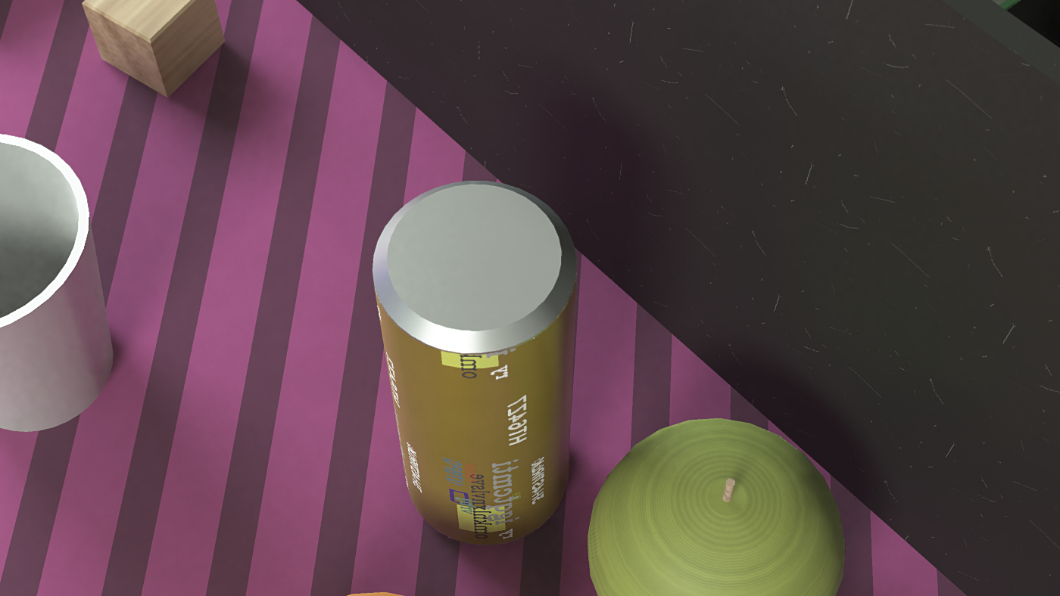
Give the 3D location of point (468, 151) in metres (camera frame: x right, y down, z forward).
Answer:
(-0.023, -0.054, 0.599)

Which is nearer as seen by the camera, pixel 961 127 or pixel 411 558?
pixel 961 127

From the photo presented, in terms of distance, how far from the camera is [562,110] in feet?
1.701

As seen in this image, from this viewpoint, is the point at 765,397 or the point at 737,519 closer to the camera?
the point at 737,519

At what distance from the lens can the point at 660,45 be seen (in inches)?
17.65

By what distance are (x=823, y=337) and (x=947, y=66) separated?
135mm

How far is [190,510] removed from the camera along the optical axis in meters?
0.526

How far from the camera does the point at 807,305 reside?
475mm

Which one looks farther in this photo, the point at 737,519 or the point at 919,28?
the point at 737,519

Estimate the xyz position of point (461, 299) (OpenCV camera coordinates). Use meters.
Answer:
(-0.017, 0.000, 0.410)

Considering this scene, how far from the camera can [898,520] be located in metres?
0.515

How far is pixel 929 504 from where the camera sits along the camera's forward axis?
49.2cm

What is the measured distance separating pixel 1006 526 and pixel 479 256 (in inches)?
6.87

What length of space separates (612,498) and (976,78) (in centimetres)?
17.2

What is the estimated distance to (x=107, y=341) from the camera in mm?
540

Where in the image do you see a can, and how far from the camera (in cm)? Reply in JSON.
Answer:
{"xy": [480, 355], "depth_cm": 40.8}

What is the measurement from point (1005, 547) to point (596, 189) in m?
0.171

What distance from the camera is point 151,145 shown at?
602 mm
